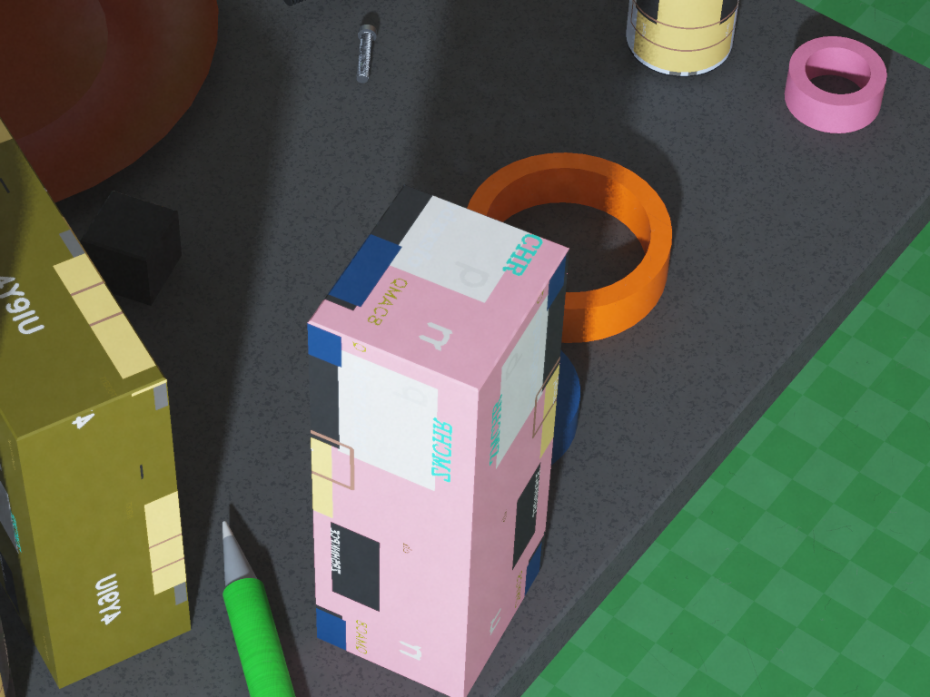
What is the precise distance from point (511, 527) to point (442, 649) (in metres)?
0.058

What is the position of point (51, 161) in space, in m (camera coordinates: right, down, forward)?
(-0.194, -0.088, 1.260)

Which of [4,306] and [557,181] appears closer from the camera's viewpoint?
[4,306]

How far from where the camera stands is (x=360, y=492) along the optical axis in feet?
3.329

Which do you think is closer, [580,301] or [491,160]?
[580,301]

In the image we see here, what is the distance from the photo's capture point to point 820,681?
2.193m

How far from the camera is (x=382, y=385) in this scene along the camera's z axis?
95.7cm

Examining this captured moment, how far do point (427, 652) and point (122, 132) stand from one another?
0.332 metres

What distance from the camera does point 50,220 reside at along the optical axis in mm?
1027

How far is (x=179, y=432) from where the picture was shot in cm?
117.6

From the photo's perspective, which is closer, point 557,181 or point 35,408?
point 35,408

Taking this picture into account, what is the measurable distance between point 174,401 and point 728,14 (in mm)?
334

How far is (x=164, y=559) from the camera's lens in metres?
1.064

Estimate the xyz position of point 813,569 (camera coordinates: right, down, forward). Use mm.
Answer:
(294, 187, 2262)

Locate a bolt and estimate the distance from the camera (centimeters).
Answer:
(365, 51), 131.7 centimeters

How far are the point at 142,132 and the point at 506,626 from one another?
0.317m

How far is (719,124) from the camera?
4.272 ft

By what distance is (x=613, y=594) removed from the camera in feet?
7.352
